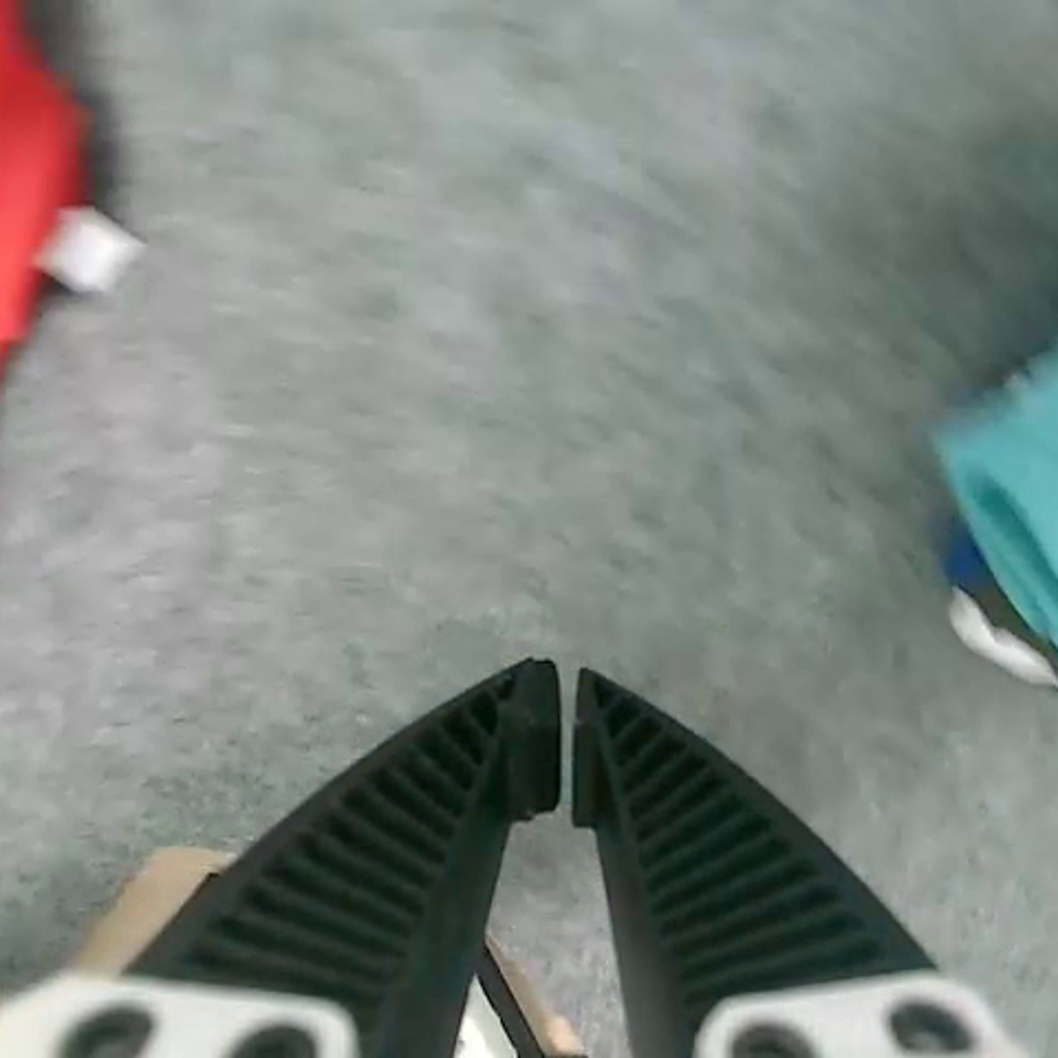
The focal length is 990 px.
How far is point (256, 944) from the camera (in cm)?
8.4
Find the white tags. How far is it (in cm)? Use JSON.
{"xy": [999, 638], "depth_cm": 23.3}
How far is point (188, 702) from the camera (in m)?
0.25
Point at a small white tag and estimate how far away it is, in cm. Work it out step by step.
Position in the image: (87, 256)
Endpoints: (64, 287), (110, 218)
Size in the image = √((110 - 64)² + (287 - 218)²) = 83 px
Physical size ≈ 1.9 cm
Distance = focal length · physical size / size in the image = 990 · 1.9 / 83 = 22.7 cm
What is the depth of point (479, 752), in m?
0.12
